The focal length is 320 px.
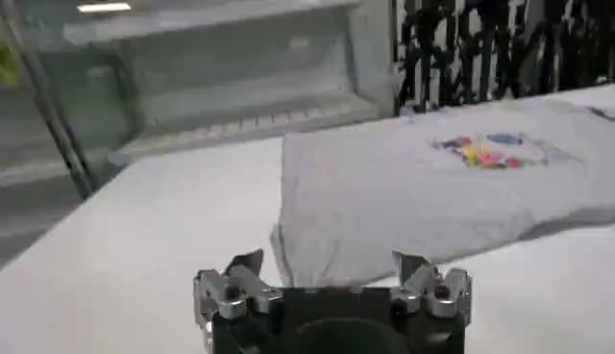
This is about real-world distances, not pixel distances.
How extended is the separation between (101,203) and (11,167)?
0.90m

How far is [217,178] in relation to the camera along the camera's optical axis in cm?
49.1

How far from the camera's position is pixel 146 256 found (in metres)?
0.34

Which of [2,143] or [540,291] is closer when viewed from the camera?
[540,291]

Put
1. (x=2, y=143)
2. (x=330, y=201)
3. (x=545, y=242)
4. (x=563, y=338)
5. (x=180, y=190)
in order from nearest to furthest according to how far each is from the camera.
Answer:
(x=563, y=338) < (x=545, y=242) < (x=330, y=201) < (x=180, y=190) < (x=2, y=143)

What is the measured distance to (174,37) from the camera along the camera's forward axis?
126.1 centimetres

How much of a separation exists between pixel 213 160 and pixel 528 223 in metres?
0.46

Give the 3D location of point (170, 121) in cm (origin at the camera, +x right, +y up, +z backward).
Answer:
(-50.6, 21.8, -116.1)

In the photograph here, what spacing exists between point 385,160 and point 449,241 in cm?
19.3

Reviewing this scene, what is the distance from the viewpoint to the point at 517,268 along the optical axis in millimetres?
260

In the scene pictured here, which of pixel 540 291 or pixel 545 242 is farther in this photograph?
pixel 545 242

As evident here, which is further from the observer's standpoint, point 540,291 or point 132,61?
point 132,61

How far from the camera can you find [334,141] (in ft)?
1.82

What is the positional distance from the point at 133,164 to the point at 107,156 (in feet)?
1.72

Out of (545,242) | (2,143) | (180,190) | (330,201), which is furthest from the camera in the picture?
(2,143)

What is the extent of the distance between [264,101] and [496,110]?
821mm

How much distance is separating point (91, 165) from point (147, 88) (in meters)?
0.51

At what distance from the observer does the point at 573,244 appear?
27.1 centimetres

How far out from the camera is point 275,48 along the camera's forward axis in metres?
1.33

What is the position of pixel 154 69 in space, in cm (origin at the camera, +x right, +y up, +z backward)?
(-63.5, 45.8, -129.9)

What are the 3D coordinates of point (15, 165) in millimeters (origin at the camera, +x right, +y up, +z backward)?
(-965, 50, -1039)

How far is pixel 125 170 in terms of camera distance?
57.7 centimetres

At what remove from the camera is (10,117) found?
112.8cm
